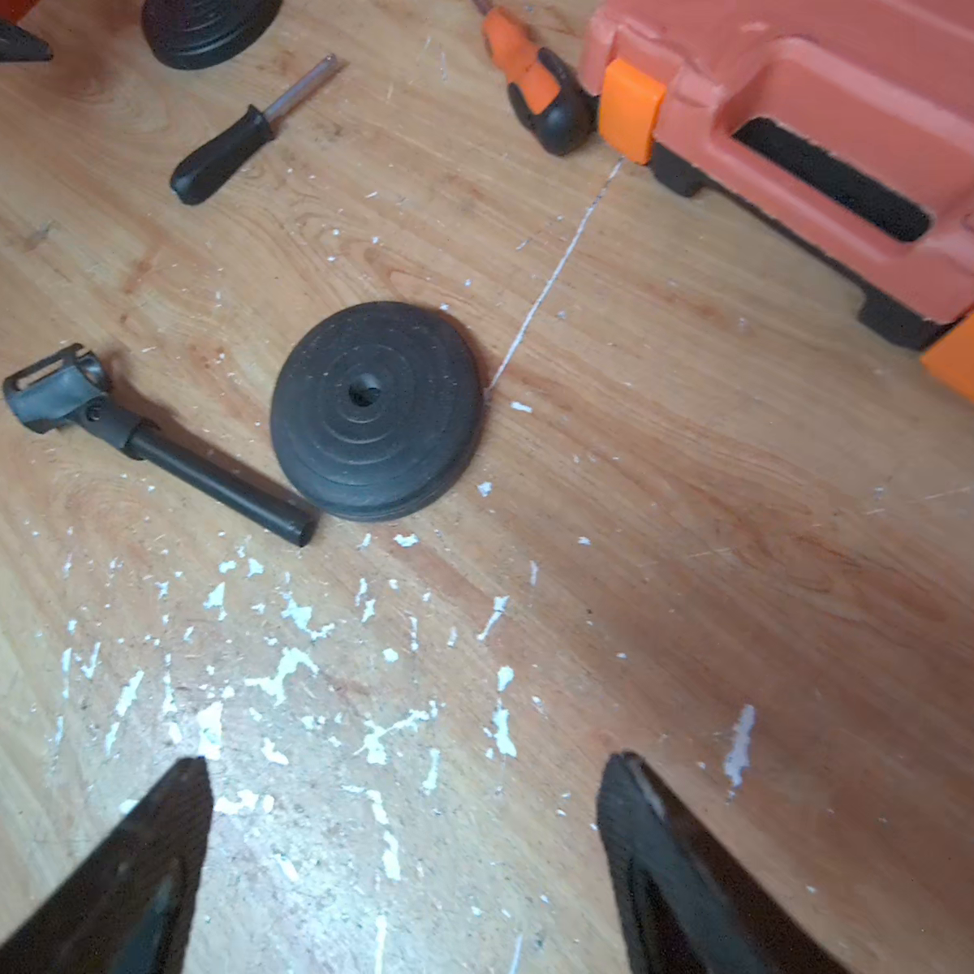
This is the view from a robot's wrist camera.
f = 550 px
remaining gripper advance to the pole near (221, 480) (meters) = 0.186
lateral correction for the pole near (221, 480) = left
